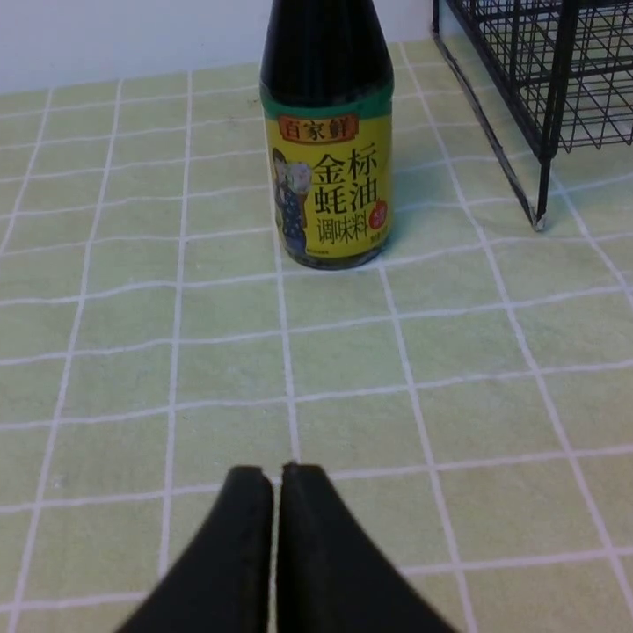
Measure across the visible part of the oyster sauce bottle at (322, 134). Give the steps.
True size ≈ 5.3 cm
Edges: (266, 134), (391, 134)
Size in the image = 391 - 266 = 125 px
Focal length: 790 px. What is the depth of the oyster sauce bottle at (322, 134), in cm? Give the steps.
Distance from the camera = focal length * true size / size in the image = 790 * 5.3 / 125 = 33.5 cm
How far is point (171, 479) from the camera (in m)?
0.29
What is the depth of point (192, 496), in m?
0.29
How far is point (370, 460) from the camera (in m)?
0.29
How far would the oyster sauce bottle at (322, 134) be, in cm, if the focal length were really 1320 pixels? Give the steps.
Distance from the camera = focal length * true size / size in the image = 1320 * 5.3 / 125 = 56.0 cm
